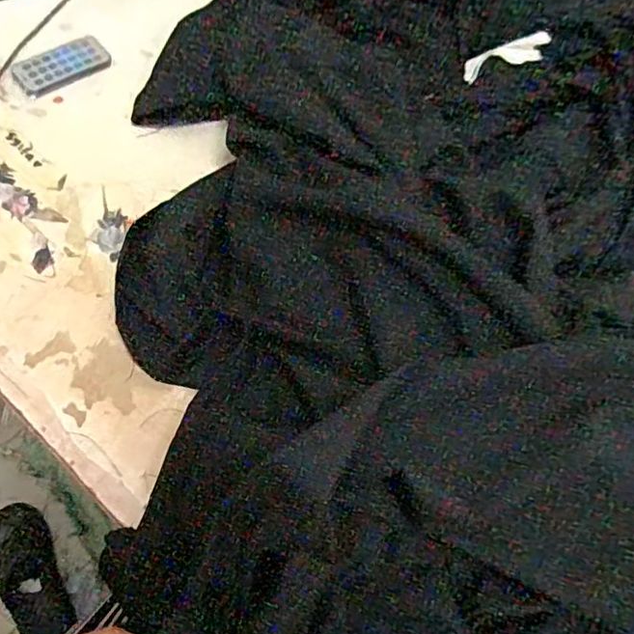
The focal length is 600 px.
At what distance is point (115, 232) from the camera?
0.470m

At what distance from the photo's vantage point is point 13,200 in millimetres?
461

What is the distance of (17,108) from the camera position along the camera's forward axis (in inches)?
19.93

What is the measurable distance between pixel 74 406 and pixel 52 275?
0.364 feet

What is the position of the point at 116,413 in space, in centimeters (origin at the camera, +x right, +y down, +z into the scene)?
(-14.0, 6.8, 38.9)

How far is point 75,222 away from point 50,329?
98 mm

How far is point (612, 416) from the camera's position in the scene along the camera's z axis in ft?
1.390

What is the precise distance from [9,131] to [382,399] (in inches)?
14.87

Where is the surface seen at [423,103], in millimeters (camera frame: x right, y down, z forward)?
(72, -155, 513)

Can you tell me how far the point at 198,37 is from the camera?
554 millimetres

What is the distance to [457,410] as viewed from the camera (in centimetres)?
42.1

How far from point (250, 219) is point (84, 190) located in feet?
0.484

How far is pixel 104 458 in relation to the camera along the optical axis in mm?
371

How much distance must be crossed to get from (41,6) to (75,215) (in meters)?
0.248

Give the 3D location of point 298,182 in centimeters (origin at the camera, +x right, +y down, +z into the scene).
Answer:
(-2.0, -9.4, 46.8)

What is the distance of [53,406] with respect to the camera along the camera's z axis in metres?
0.381

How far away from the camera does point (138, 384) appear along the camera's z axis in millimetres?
401
